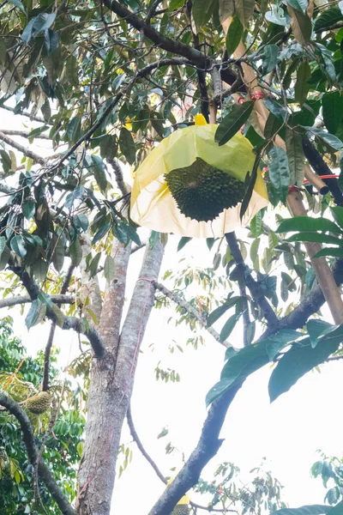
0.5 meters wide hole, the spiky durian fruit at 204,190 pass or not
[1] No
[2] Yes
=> 2
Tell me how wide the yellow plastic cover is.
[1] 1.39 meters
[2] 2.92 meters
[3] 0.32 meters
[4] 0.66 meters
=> 3
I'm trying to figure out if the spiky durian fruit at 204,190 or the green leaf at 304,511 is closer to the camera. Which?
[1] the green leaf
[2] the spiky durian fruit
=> 1
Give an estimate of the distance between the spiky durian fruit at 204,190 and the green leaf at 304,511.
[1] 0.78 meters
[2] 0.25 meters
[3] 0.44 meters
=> 1
